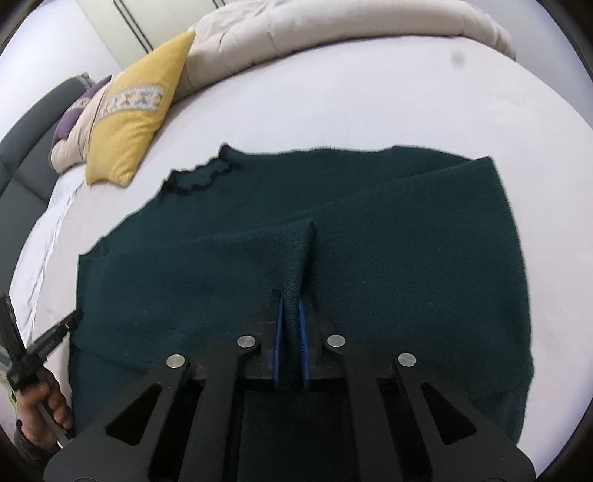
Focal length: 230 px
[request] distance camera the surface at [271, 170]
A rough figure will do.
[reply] 0.20 meters
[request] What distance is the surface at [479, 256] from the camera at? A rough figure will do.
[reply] 0.10 meters
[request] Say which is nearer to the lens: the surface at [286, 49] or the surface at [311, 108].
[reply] The surface at [311, 108]
